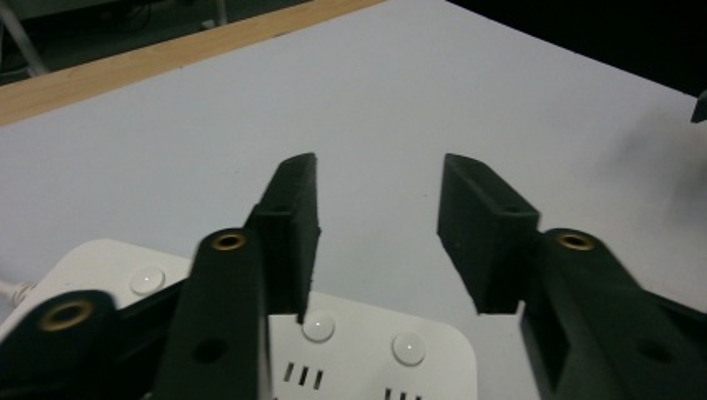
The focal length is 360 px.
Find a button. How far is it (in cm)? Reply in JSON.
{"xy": [409, 345], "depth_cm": 16.2}
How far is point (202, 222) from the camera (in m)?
0.24
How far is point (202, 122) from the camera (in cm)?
30.8
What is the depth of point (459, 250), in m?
0.10
